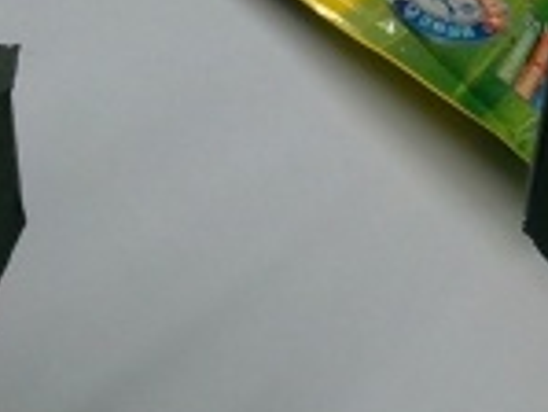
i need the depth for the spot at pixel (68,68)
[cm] Around 21.6 cm.
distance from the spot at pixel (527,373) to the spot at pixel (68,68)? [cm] Around 14.6 cm.
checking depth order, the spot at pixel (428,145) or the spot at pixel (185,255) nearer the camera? The spot at pixel (185,255).
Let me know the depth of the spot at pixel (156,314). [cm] Around 18.7 cm.
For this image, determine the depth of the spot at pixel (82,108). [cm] Around 21.0 cm.
